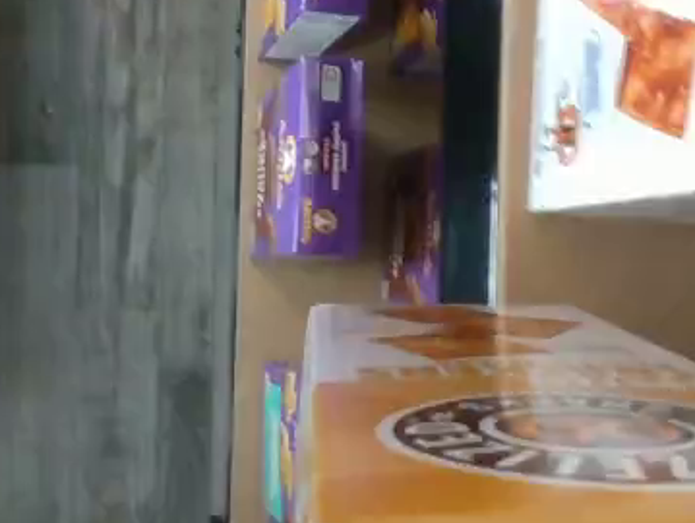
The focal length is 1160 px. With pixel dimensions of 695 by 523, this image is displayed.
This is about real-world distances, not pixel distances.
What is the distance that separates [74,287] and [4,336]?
0.241ft

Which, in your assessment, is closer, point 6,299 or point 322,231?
point 322,231

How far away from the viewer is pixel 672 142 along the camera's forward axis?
10.90 inches

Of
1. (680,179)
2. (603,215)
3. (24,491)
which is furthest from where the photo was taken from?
(24,491)

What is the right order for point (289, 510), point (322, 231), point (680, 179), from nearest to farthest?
point (680, 179), point (322, 231), point (289, 510)

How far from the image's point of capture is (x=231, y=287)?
1087 mm

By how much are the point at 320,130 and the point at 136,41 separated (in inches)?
12.73

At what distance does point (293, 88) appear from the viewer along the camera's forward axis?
852mm

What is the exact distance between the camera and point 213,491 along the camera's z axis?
1.078m

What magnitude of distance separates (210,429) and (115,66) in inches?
13.56

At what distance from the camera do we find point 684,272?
0.378m

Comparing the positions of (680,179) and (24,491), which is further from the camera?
(24,491)

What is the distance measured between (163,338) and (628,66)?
81.7 centimetres

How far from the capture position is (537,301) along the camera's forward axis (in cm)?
36.7

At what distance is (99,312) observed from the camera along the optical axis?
105.9 centimetres

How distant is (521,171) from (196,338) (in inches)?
29.31

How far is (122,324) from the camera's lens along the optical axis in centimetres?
106.3

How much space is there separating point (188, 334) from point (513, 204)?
0.744 metres

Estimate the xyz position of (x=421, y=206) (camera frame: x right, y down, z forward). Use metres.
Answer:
(0.059, -0.044, 0.929)

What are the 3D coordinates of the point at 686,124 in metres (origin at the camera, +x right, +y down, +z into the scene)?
(0.078, -0.032, 0.271)

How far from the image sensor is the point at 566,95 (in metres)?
0.339

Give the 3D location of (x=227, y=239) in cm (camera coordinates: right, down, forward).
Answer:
(-11.2, -2.1, 108.6)

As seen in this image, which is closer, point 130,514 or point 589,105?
point 589,105
